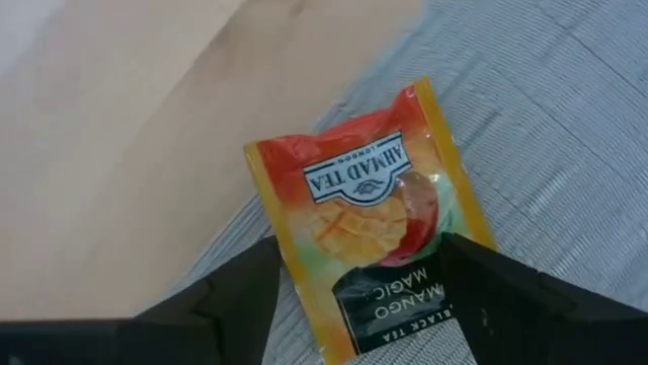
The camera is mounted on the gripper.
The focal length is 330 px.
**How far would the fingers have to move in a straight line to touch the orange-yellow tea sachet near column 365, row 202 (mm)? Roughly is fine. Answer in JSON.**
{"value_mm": 23}

